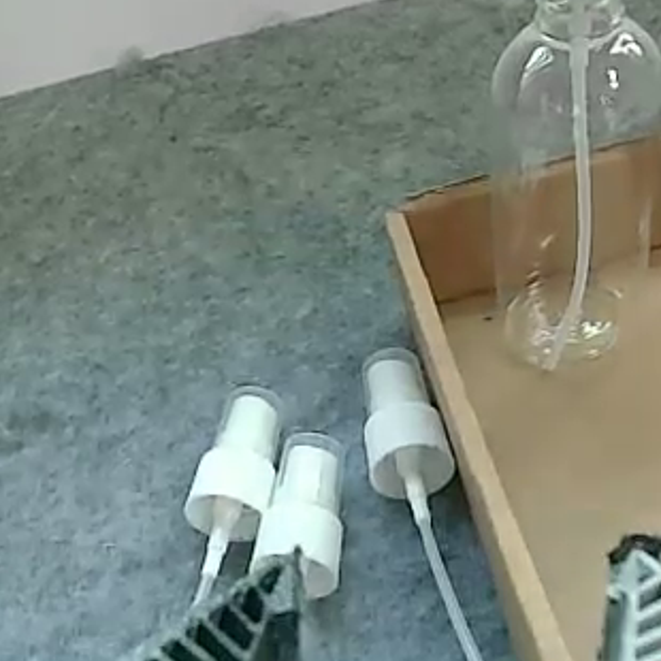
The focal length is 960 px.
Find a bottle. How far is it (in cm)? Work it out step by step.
Pixel: (576, 88)
Endpoints: (497, 150), (657, 150)
Span in pixels = 657 − 497 = 160 px
Physical span ≈ 3.9 cm
Distance = focal length × physical span ÷ span in pixels = 960 × 3.9 ÷ 160 = 23.4 cm
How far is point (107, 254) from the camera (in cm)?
35.3
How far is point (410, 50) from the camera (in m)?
0.397
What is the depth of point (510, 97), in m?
0.223
